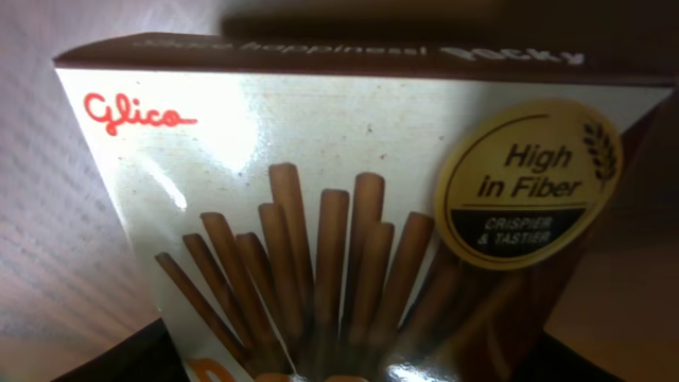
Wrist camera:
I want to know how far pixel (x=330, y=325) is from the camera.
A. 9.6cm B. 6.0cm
B
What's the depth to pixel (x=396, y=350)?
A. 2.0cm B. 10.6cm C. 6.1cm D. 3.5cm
C
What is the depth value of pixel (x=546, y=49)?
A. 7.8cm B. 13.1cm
A
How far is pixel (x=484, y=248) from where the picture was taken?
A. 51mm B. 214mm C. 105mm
A
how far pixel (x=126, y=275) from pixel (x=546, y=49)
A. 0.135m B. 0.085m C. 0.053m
A
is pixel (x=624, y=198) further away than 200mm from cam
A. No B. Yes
A
